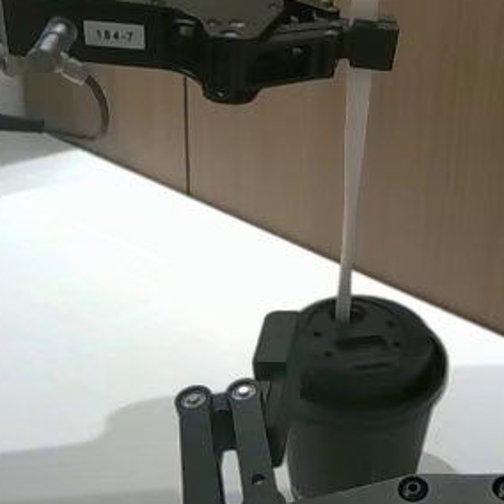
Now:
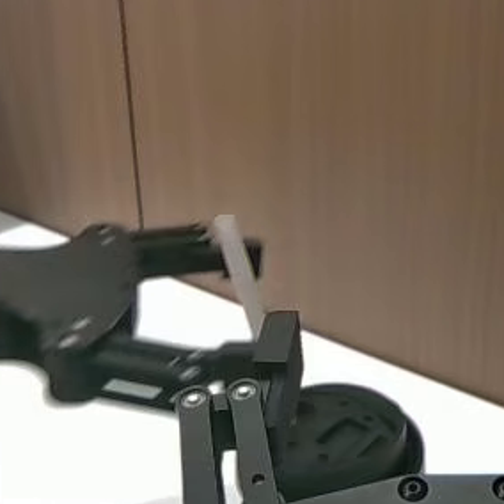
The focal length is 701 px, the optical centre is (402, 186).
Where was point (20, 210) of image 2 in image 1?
[72, 134]
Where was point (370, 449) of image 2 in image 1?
[409, 360]
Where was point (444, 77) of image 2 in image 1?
[499, 21]
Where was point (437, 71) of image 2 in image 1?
[493, 16]
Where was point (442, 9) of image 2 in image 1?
out of view
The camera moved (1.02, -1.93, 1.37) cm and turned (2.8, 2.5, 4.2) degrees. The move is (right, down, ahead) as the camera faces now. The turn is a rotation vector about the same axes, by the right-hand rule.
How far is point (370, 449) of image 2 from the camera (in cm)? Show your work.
In image 1: (409, 360)
Lens distortion: small
Without the rotation = (409, 360) rotated by (-2.8, -2.5, -4.2) degrees = (392, 397)
Parallax in y = 397 - 449 = -52 px
Pixels from centre = 397 - 186 = 211 px
Depth = (focal length · move down - pixels from centre · move ahead) / parallax = (701 · (-1.93) - 211 · 1.37) / (-52) = (-1352.93 - 289.07) / (-52) = -1642 / (-52) = 31.6 cm
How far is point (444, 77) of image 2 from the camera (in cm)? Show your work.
In image 1: (499, 21)
Lens distortion: small
Without the rotation = (499, 21) rotated by (-2.8, -2.5, -4.2) degrees = (456, 52)
Parallax in y = 52 - 77 = -25 px
Pixels from centre = 52 - 186 = -134 px
Depth = (focal length · move down - pixels from centre · move ahead) / parallax = (701 · (-1.93) - (-134) · 1.37) / (-25) = (-1352.93 - (-183.58)) / (-25) = -1169.35 / (-25) = 46.8 cm
